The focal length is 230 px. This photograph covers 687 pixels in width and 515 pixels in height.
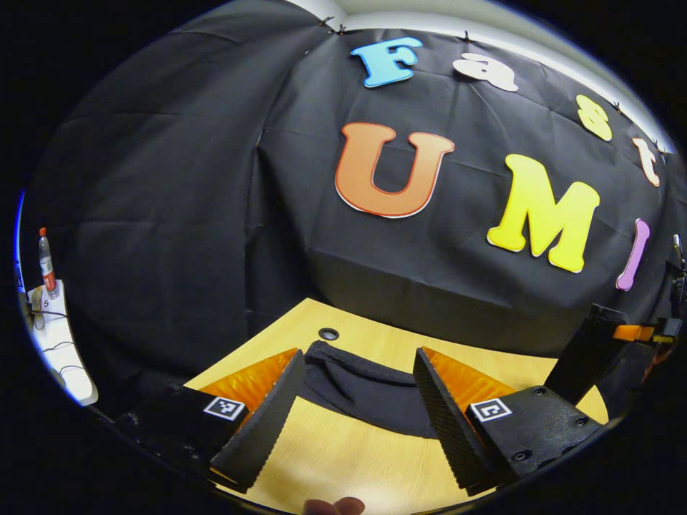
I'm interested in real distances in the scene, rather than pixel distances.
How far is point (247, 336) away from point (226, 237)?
42.2 cm

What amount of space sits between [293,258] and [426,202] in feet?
1.41

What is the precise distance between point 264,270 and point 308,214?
265 mm

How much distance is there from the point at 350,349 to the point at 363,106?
0.75 m

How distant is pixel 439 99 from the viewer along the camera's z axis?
45.5 centimetres

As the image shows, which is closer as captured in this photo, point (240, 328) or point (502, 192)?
point (502, 192)

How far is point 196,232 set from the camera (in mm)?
580

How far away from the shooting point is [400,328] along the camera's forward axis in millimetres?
623

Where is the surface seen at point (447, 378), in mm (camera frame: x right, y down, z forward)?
(51, 70, 93)

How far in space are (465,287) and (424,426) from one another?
39.6 cm

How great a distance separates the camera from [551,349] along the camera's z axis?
0.46 meters

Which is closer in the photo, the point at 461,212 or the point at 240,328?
the point at 461,212

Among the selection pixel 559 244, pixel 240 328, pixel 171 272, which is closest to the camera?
pixel 559 244

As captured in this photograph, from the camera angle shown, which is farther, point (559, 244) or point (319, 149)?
point (319, 149)

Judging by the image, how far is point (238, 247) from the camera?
68.5cm

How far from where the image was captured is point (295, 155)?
1.979ft

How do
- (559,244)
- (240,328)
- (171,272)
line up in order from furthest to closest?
(240,328) > (171,272) > (559,244)

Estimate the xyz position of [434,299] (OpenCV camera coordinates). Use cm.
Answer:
(23.7, 12.5, 56.0)

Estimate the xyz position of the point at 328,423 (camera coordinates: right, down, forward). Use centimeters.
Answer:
(-3.3, 30.0, 27.6)

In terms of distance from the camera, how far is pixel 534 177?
1.316ft

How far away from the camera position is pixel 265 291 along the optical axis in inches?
29.67

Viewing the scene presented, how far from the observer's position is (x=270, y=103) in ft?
1.86

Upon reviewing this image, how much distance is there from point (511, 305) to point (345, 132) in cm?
71.9
